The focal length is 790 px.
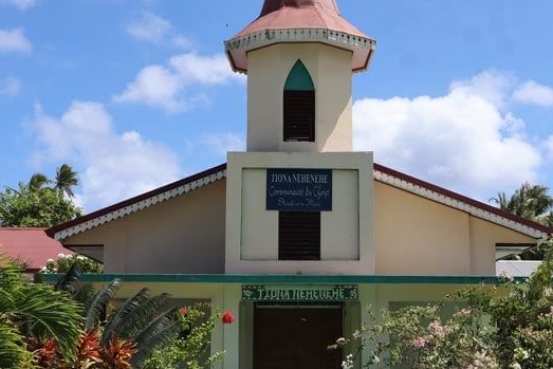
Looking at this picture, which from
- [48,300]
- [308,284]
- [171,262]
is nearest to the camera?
[48,300]

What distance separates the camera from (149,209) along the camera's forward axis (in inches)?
724

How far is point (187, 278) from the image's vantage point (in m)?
15.2

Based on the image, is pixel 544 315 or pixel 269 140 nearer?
pixel 544 315

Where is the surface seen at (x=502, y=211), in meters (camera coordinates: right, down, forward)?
(4.91, 0.60, 17.05)

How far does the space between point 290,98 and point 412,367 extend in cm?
721

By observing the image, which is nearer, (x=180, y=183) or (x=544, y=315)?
(x=544, y=315)

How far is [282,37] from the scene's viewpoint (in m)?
17.6

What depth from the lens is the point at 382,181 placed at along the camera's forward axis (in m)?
17.3

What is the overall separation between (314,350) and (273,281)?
327cm

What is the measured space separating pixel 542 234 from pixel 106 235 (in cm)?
977

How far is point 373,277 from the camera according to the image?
15079 millimetres

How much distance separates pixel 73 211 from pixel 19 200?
3222 mm

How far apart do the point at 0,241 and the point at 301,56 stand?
1809 centimetres

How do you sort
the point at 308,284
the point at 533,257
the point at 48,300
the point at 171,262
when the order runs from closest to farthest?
the point at 48,300 → the point at 308,284 → the point at 171,262 → the point at 533,257

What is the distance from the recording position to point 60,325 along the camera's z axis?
26.6 ft

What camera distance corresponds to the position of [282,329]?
17831 millimetres

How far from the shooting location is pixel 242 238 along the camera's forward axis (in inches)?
653

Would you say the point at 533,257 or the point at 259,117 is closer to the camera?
the point at 259,117

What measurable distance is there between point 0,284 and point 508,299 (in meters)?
8.54

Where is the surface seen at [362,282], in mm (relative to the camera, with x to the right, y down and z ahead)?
(1642, 1883, 15099)

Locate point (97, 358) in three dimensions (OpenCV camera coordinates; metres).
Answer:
(-2.47, 2.41, 10.97)

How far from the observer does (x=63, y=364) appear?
10896 millimetres
